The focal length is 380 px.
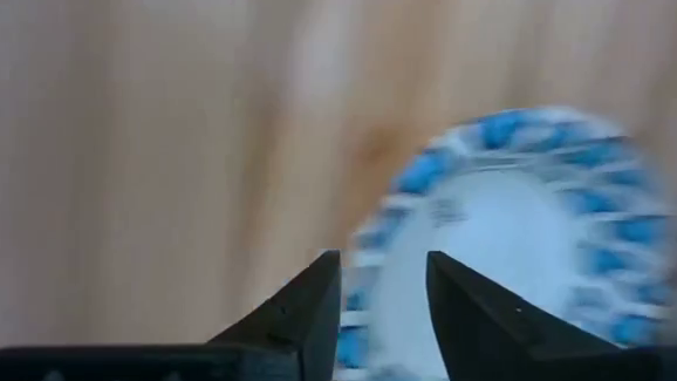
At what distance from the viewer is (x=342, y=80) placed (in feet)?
0.61

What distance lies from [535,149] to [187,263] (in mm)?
177

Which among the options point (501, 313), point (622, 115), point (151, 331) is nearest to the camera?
point (501, 313)

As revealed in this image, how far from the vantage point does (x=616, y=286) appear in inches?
8.41

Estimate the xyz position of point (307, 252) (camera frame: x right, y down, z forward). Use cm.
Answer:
(-1.6, 3.3, 20.1)

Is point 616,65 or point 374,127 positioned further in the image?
point 616,65

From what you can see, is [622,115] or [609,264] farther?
[622,115]

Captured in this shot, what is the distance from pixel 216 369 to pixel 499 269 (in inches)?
9.09

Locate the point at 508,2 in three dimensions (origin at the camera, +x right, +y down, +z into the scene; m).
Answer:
(0.091, -0.100, 0.200)

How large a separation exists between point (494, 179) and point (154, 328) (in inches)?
7.73

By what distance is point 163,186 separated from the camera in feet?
0.57

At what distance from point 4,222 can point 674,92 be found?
15.14 inches

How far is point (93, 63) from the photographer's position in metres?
0.16

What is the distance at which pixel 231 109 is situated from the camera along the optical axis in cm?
17.4

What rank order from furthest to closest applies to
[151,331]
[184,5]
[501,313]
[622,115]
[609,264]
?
1. [622,115]
2. [609,264]
3. [151,331]
4. [184,5]
5. [501,313]

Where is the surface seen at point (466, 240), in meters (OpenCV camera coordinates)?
(0.077, 0.030, 0.224)

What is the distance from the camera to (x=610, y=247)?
209 mm

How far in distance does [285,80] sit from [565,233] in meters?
0.18

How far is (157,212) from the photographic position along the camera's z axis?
17.6 cm

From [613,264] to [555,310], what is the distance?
44mm

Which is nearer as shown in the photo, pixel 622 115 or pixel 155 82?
pixel 155 82

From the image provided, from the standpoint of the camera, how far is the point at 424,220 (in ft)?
0.69

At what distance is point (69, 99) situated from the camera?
15.6 cm
